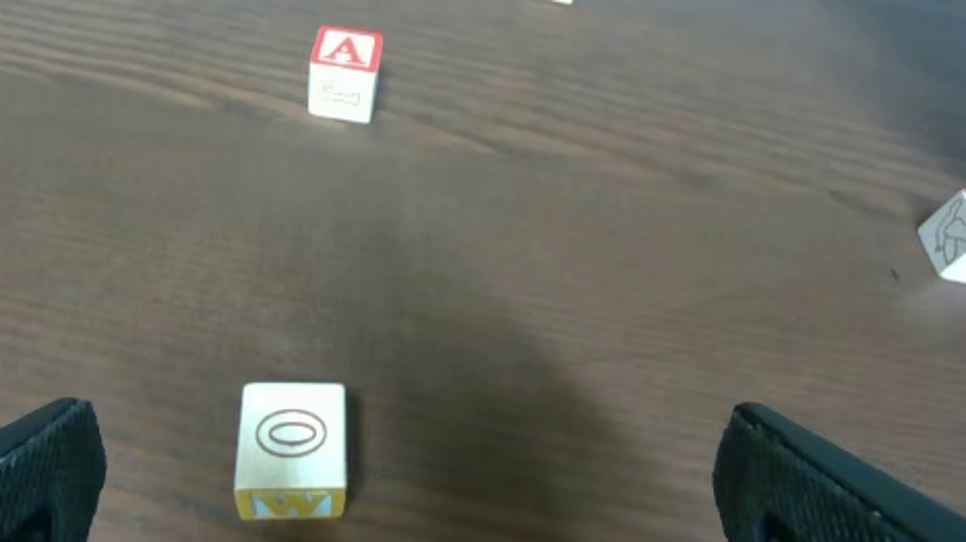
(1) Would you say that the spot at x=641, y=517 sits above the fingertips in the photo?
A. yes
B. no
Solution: B.
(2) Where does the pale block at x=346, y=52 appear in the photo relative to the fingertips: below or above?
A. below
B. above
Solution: B.
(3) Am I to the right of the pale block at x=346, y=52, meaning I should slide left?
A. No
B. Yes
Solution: B.
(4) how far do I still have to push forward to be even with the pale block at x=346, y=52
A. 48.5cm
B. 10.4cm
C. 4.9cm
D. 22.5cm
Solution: D.
